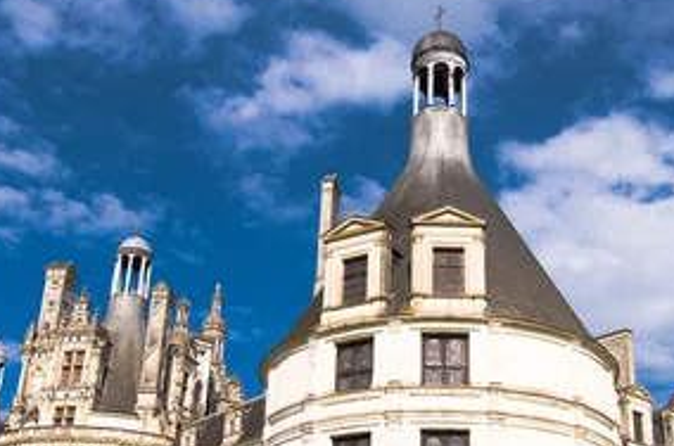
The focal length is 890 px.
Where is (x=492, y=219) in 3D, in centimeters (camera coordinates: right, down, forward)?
(544, -11, 3082)

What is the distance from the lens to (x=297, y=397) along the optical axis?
92.2ft

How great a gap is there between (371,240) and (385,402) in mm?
5338

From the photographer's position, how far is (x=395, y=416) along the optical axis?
2526 centimetres

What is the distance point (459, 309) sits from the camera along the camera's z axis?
1047 inches

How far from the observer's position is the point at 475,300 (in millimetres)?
26625

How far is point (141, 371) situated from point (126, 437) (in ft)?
15.0

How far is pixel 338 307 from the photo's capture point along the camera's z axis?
2805cm

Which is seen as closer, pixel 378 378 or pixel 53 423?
pixel 378 378

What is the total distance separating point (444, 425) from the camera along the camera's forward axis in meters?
25.1

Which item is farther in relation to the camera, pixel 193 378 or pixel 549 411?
pixel 193 378

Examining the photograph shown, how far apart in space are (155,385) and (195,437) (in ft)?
17.2

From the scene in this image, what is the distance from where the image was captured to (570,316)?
2909 centimetres

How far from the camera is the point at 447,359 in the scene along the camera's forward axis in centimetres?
2633

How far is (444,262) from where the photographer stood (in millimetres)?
27660

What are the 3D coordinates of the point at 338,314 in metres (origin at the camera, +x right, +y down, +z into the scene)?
(0.05, 2.90, 27.92)

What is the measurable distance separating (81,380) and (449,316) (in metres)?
31.2

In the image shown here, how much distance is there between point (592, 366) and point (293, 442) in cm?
1005

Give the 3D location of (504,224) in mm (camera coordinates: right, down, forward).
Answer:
(5927, 57, 31158)

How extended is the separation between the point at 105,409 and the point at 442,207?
30.4 m

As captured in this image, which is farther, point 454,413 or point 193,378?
point 193,378
